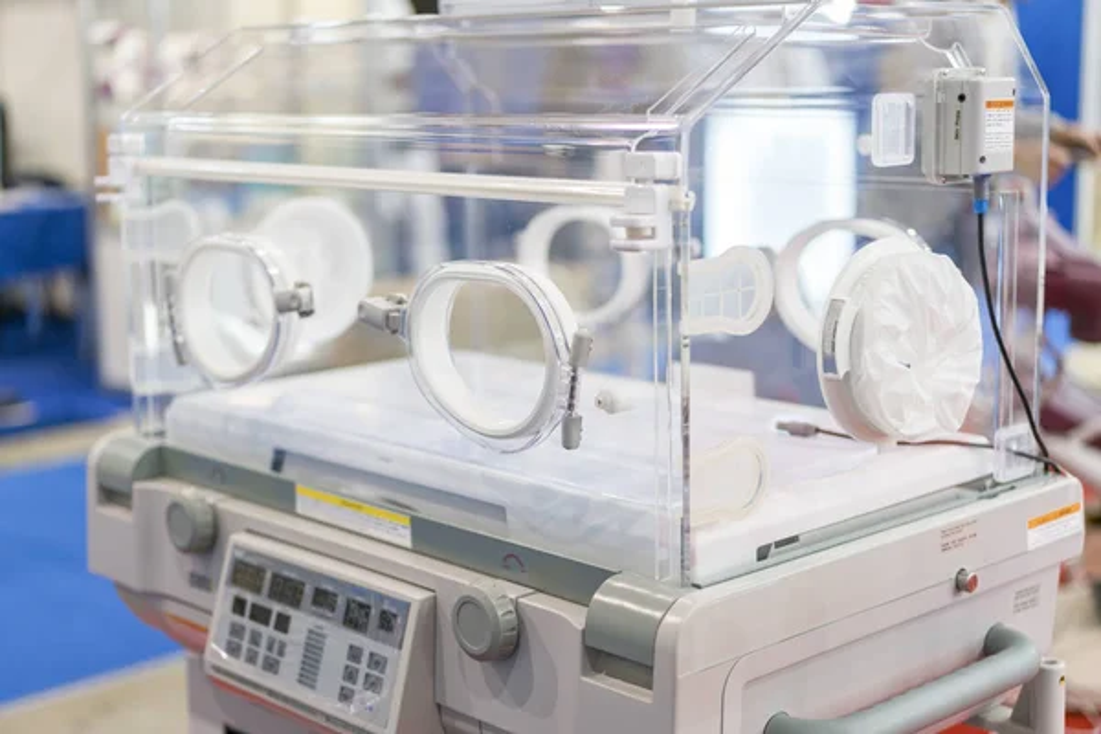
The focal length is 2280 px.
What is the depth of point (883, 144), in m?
2.04
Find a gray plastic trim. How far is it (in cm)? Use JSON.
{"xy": [283, 500], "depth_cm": 216.6}
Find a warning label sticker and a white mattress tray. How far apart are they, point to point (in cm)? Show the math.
Warning label sticker: pixel (353, 516), depth ≈ 209.2 cm
White mattress tray: pixel (556, 481), depth ≈ 194.3 cm
Gap across the image ≈ 19.1 cm
Depth gap = 209.2 − 194.3 = 14.9 cm
Distance = √(gap across the image² + depth gap²) = √(19.1² + 14.9²) = 24.2 cm
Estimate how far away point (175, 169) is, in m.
2.30
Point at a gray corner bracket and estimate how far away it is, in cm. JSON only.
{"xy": [628, 617], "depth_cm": 178.8}
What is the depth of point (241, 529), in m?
2.17
